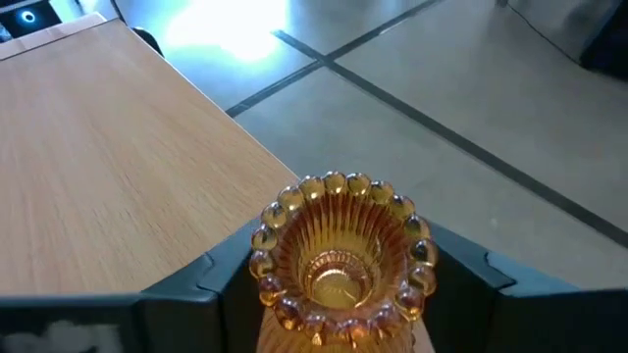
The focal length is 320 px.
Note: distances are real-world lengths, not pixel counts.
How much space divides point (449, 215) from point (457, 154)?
0.34 metres

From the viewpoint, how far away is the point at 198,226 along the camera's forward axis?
175 millimetres

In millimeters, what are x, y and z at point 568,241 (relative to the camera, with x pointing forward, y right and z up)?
(1131, 920, -235)

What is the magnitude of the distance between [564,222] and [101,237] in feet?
4.80

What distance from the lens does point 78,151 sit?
0.696 feet

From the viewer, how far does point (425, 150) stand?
4.671 ft

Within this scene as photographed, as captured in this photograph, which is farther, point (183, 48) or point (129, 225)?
point (183, 48)

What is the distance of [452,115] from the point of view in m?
1.54

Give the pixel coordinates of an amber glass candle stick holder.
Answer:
[338, 257]

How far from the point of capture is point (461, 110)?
5.113 feet

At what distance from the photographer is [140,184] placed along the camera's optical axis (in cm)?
19.4

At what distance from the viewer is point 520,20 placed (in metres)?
2.07

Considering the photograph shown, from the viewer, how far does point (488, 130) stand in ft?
4.82

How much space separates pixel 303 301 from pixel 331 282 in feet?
0.05

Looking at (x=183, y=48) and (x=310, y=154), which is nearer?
(x=310, y=154)

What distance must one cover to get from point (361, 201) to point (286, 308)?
0.098 ft

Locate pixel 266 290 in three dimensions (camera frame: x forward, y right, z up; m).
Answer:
(0.068, -0.010, -0.024)
